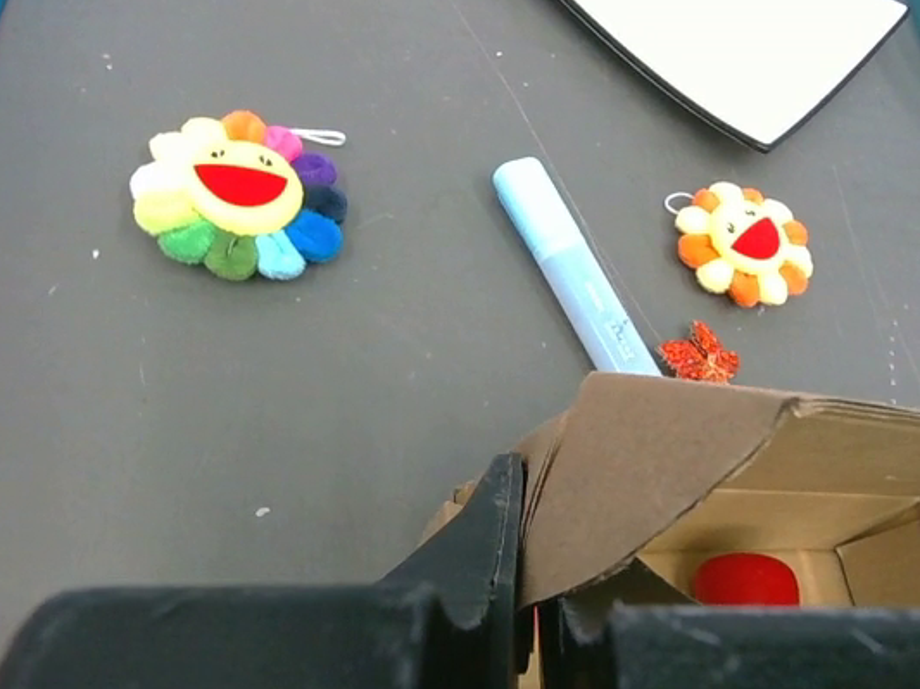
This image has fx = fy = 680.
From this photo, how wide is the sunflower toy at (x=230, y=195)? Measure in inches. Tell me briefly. The sunflower toy at (x=230, y=195) is approximately 2.7 inches in width.
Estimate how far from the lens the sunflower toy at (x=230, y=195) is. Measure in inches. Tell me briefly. Measured from the camera, the sunflower toy at (x=230, y=195) is 9.1 inches away.
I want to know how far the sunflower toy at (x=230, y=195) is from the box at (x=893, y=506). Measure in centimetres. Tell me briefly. Between the sunflower toy at (x=230, y=195) and the box at (x=893, y=506), the distance is 26.2 centimetres.
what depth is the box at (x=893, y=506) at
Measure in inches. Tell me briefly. Looking through the camera, the box at (x=893, y=506) is about 9.7 inches away.
